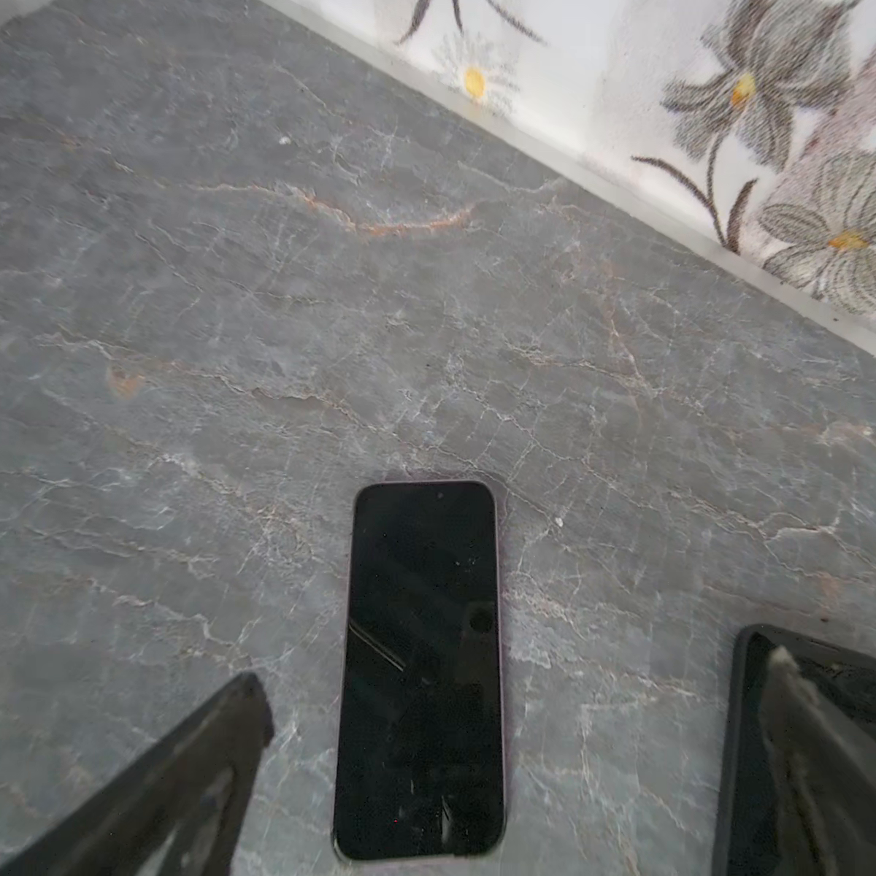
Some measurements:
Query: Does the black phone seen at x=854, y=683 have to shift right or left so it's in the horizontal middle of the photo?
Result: left
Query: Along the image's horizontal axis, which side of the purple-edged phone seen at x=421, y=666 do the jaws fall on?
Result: right
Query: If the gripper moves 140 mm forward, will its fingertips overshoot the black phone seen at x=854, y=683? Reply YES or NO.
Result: YES
